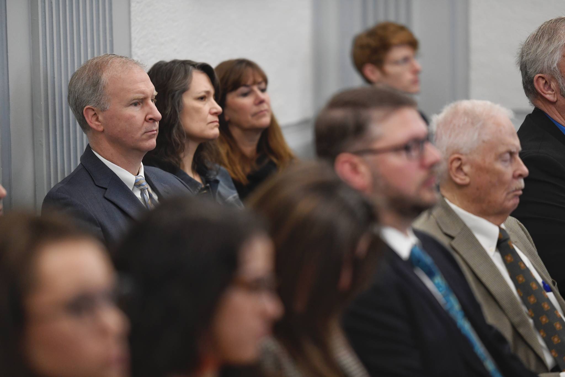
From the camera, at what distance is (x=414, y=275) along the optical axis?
3207mm

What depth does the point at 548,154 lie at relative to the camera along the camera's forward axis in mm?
5809

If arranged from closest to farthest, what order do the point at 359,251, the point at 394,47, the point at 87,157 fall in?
the point at 359,251
the point at 87,157
the point at 394,47

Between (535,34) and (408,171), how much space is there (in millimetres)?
3464

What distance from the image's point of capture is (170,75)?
6668mm

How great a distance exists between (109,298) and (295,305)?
64 centimetres

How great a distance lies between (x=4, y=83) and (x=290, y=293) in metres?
2.95

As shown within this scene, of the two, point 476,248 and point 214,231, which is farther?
point 476,248

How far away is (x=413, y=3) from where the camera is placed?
11.5 m

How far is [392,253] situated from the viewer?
3.21 m

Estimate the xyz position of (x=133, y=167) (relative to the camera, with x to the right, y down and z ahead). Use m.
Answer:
(-0.61, -0.09, 5.54)

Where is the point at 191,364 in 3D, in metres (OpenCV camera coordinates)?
(-0.14, 0.26, 2.04)

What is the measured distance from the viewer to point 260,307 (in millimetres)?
2125

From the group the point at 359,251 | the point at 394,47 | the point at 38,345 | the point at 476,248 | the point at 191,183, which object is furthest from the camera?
the point at 394,47

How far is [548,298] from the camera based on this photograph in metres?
4.56

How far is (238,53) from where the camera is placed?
28.6 feet

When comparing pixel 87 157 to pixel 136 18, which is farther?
pixel 136 18

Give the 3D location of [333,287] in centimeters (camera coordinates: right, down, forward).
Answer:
(10, 19, 254)

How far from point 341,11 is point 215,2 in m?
3.45

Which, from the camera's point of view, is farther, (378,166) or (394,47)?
(394,47)

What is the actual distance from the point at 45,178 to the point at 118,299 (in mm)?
3692

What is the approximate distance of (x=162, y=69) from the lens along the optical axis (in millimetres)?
6703

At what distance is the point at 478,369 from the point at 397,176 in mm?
503
